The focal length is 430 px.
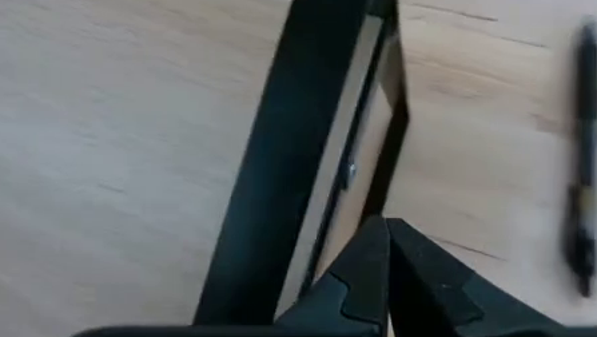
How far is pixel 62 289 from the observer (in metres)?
0.278

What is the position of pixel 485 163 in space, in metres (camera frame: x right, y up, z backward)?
(0.099, 0.002, -0.219)

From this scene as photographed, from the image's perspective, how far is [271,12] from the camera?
9.90 inches

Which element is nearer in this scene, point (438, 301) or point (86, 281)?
point (438, 301)

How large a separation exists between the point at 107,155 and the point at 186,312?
105 mm

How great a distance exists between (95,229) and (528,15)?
0.276 m

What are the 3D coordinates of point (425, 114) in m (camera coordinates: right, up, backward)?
(0.069, 0.029, -0.228)

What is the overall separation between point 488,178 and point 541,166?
1.10 inches

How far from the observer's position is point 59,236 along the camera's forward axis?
0.280 m

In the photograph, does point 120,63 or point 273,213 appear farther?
point 120,63

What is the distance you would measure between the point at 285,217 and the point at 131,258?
20.3 cm

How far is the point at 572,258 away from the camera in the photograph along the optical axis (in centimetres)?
20.7

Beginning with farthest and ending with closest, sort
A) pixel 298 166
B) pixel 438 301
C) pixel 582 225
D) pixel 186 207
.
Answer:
pixel 186 207, pixel 582 225, pixel 298 166, pixel 438 301

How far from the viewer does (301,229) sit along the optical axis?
0.094m

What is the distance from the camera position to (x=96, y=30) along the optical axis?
0.279m

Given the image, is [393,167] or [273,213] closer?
[273,213]

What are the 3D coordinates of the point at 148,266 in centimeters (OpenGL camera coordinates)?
(-8.7, -5.7, -26.5)

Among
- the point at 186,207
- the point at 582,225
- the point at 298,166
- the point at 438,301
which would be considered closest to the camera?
the point at 438,301

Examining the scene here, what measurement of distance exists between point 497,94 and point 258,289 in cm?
18.1

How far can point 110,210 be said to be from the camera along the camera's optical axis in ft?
0.894

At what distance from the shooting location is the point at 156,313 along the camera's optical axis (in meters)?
0.263

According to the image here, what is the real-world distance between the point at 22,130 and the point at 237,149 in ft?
0.466

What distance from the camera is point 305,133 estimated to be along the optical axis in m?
0.093
